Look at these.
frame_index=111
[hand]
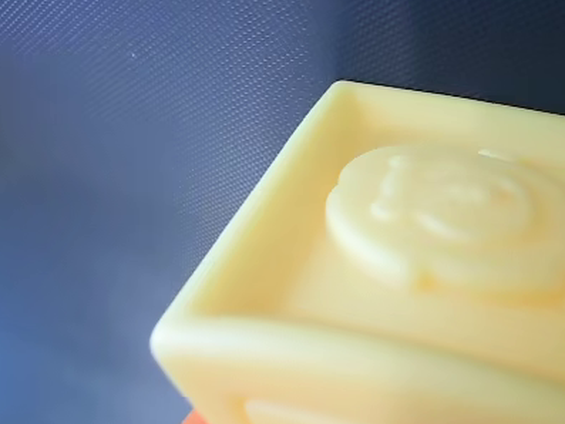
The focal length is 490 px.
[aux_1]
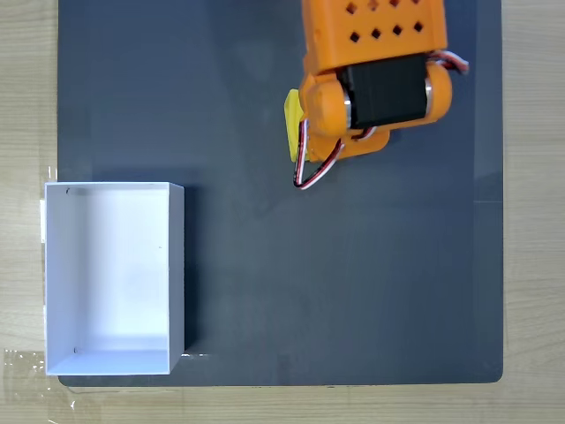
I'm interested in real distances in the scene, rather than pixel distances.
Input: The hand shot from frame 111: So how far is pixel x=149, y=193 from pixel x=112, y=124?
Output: 30 mm.
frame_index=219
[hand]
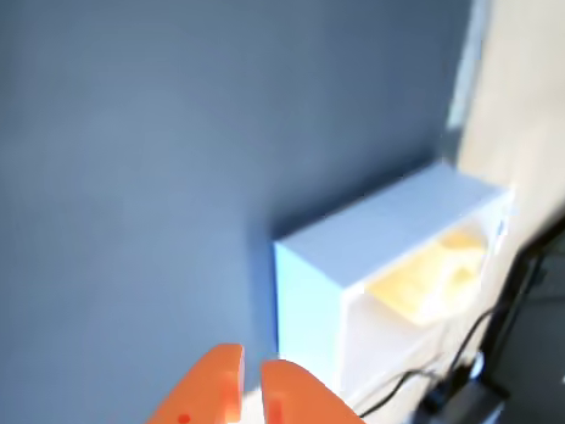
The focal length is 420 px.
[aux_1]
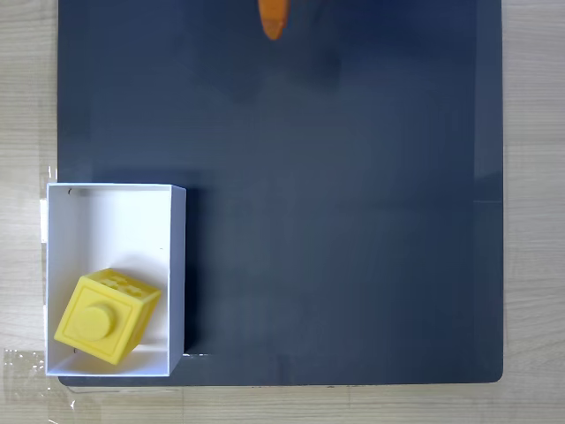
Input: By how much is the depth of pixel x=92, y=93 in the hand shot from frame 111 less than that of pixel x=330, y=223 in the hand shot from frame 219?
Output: 57 mm.
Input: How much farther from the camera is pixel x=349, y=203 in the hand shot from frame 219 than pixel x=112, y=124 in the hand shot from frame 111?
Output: 69 mm.
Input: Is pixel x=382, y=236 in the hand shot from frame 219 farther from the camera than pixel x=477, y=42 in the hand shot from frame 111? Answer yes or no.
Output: Yes.
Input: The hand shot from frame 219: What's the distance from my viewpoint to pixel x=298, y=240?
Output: 228 mm.
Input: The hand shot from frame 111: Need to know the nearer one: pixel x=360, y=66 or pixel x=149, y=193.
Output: Pixel x=360, y=66.
